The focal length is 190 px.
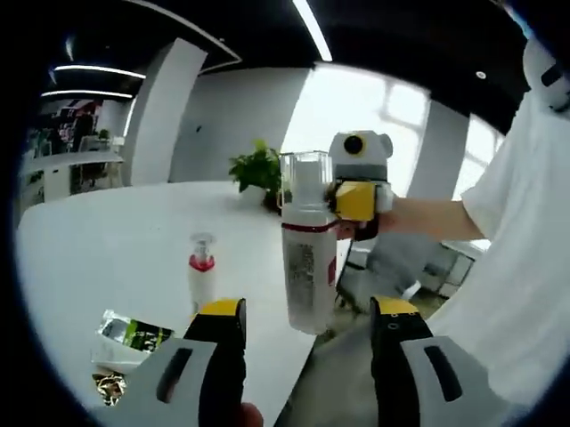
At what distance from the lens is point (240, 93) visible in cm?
236.2

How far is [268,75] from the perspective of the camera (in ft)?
7.261

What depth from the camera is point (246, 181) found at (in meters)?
0.952

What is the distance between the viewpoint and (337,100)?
2053 mm

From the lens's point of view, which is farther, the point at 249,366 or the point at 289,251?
the point at 249,366

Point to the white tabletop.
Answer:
(107, 240)

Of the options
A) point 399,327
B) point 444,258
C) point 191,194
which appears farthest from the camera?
point 444,258

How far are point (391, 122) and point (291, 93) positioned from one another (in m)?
1.385

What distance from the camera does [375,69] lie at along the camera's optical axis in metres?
1.752

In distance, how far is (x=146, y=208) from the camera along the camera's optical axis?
1.951ft

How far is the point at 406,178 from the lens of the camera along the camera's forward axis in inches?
77.82

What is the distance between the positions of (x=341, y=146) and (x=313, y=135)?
2242 millimetres

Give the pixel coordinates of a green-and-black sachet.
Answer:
(134, 336)

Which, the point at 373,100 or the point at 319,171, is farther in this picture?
the point at 373,100

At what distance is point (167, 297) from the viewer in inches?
11.50

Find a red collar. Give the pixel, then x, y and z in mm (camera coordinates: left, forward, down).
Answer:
(204,268), at (155, 260, 76)

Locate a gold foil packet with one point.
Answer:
[111, 389]

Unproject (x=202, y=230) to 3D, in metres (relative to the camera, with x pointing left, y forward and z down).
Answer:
(0.364, 0.613, 0.042)

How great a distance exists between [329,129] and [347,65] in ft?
3.368

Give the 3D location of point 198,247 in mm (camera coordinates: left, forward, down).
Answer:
(159, 251, 43)

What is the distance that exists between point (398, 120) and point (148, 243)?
2524 millimetres
